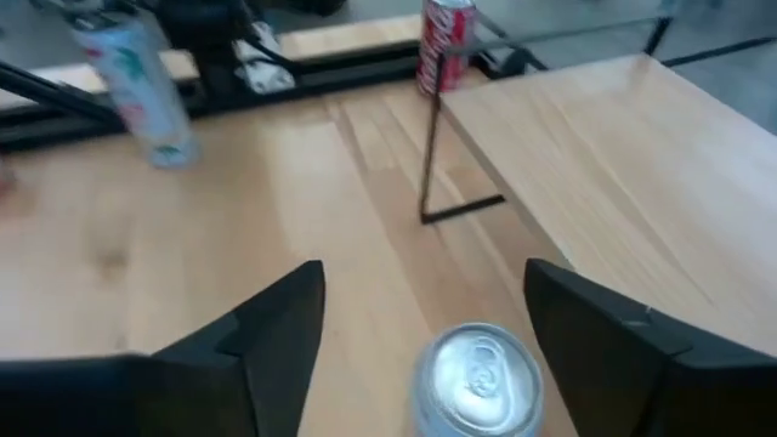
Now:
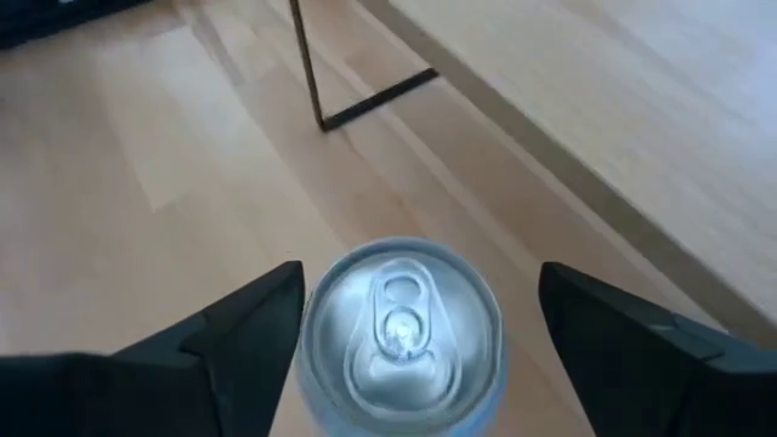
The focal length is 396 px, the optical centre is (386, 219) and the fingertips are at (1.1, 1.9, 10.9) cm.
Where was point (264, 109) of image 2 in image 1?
[380, 197]
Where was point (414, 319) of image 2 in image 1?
[490, 374]
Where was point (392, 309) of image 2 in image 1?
[477, 365]
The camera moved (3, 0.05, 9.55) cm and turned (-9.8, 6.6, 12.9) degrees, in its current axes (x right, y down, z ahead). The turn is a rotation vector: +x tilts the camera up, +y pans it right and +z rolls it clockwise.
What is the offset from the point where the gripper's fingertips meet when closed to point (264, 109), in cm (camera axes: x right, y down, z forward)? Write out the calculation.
In image 1: (380, 197)
Lens distortion: small
Without the rotation = (380, 197) rotated by (9.8, -6.6, -12.9) degrees = (321, 135)
Shift in x = 321 - 264 = 57 px
Pixels from centre = 321 - 386 = -65 px
Depth = (focal length × move right - pixels from centre × move ahead) / shift = (396 × 3 - (-65) × 9.55) / 57 = (1188 - (-620.75)) / 57 = 1808.75 / 57 = 31.7 cm
Right of the camera = (x - centre x) × depth / focal length = (264 - 386) × 31.7 / 396 = -9.8 cm
Down from the camera = (y - centre y) × depth / focal length = (109 - 219) × 31.7 / 396 = -8.8 cm
From the fingertips = (right, down, depth) - fingertips = (-9.8, -8.8, 31.7) - (1.1, 1.9, 10.9) = (-10.9, -10.7, 20.8) cm
Is that point where the fingertips would close? no
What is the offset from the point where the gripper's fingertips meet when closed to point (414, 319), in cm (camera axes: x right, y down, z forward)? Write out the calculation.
In image 1: (490, 374)
Lens distortion: small
Without the rotation = (490, 374) rotated by (9.8, -6.6, -12.9) degrees = (461, 278)
Shift in x = 461 - 414 = 47 px
Pixels from centre = 461 - 386 = 75 px
Depth = (focal length × move right - pixels from centre × move ahead) / shift = (396 × 3 - 75 × 9.55) / 47 = (1188 - 716.25) / 47 = 471.75 / 47 = 10.0 cm
Right of the camera = (x - centre x) × depth / focal length = (414 - 386) × 10.0 / 396 = 0.7 cm
Down from the camera = (y - centre y) × depth / focal length = (319 - 219) × 10.0 / 396 = 2.5 cm
From the fingertips = (right, down, depth) - fingertips = (0.7, 2.5, 10.0) - (1.1, 1.9, 10.9) = (-0.4, 0.6, -0.9) cm
Is that point where the fingertips would close? yes
